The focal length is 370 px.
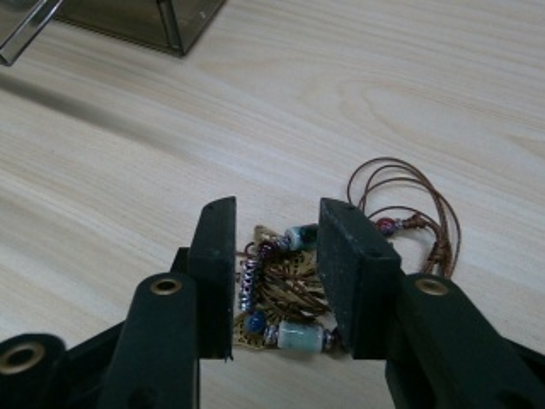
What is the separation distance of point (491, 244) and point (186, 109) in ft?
0.497

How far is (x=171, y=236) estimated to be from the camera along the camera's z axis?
0.157m

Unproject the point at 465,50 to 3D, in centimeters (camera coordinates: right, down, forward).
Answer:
(10.4, -8.3, 20.6)

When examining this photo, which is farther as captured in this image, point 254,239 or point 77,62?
point 77,62

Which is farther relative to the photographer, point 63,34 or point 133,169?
point 63,34

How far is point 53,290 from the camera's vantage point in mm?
146

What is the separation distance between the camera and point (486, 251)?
0.157 m

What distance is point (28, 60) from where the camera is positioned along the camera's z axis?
20.1 centimetres

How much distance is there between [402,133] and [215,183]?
9.3cm

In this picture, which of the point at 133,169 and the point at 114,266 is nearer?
the point at 114,266

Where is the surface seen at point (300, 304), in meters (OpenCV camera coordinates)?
(0.010, 0.038, 0.142)

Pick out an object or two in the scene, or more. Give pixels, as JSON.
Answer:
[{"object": "beaded brass-and-wire necklace", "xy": [286, 295]}]

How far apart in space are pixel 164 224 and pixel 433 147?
0.129 metres

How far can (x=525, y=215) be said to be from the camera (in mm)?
165

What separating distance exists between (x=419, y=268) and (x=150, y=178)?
123 mm

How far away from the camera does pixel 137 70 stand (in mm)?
198

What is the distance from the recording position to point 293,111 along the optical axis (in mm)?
187

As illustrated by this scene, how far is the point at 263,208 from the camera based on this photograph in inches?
6.44
